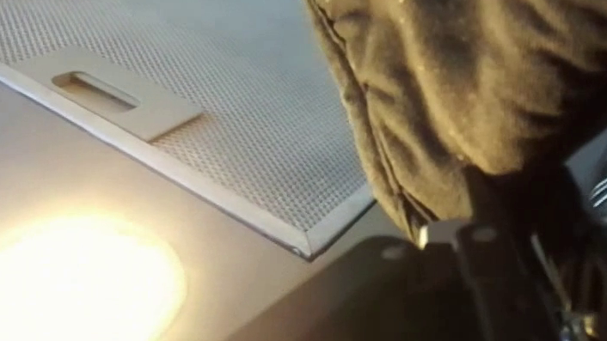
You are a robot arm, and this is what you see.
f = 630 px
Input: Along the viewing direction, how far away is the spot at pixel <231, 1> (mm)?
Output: 450
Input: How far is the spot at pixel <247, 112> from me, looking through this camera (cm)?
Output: 32.4
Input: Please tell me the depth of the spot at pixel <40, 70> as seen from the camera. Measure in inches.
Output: 12.4
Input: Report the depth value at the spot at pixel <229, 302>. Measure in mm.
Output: 221
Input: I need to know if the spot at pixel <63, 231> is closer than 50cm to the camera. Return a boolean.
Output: True
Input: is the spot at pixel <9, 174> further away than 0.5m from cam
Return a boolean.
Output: False
